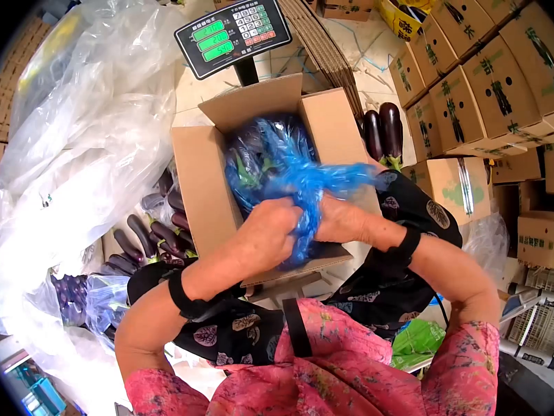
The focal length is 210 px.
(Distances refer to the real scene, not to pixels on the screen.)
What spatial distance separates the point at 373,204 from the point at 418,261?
0.157m

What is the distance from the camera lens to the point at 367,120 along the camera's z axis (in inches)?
24.47

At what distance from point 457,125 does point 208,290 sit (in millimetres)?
654

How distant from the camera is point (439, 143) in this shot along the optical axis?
481 millimetres

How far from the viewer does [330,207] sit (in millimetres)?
261

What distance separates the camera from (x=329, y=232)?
0.850 ft

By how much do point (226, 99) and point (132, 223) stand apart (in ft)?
2.180

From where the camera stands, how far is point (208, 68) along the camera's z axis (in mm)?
386

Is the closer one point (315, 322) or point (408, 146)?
point (315, 322)

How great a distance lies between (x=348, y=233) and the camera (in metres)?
0.252

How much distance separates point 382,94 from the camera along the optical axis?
65.6 cm

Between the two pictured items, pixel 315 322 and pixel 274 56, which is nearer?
pixel 315 322

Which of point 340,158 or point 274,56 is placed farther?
point 274,56

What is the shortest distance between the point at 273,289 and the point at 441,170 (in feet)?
2.138

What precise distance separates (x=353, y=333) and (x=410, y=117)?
73.5cm

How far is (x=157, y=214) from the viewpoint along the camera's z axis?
0.696 meters

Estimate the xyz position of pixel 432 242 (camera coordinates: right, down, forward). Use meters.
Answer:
(0.189, 0.040, 0.208)

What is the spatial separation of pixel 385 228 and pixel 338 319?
0.770 ft

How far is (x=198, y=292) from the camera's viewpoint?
0.687ft

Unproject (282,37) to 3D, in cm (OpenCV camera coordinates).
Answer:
(0.6, -39.0, 37.2)

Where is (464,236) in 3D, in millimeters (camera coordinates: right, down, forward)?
(772, 113, 616)
